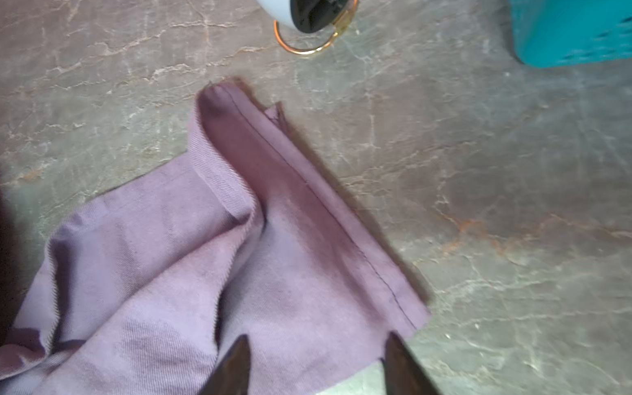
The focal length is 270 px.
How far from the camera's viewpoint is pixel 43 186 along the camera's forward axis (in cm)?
26.9

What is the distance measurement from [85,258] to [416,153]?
294 mm

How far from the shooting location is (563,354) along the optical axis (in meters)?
0.16

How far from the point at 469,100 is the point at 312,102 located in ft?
0.37

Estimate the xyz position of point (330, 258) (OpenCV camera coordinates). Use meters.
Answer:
(0.010, 0.041, 0.197)

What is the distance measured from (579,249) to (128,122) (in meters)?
0.36

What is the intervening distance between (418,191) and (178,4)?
0.903 ft

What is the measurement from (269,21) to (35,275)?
1.012 ft

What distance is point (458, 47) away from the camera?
20.1 centimetres

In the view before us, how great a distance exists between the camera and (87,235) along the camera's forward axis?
24.8cm

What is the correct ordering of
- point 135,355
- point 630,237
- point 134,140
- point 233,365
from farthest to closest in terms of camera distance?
point 134,140, point 135,355, point 630,237, point 233,365

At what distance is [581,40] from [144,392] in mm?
329

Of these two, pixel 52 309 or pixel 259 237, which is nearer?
pixel 259 237

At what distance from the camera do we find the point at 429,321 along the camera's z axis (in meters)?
0.18

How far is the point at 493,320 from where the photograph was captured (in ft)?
0.56

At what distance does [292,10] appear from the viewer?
0.553 ft

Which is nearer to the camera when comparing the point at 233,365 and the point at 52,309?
the point at 233,365

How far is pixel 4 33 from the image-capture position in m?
0.31

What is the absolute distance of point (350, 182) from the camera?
0.20 meters

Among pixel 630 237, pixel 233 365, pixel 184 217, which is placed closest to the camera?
pixel 233 365

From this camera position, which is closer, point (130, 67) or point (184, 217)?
point (184, 217)

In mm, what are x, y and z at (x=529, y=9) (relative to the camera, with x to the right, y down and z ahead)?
(114, -93, 147)

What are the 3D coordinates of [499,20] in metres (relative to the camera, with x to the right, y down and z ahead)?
(0.131, -0.118, 0.197)
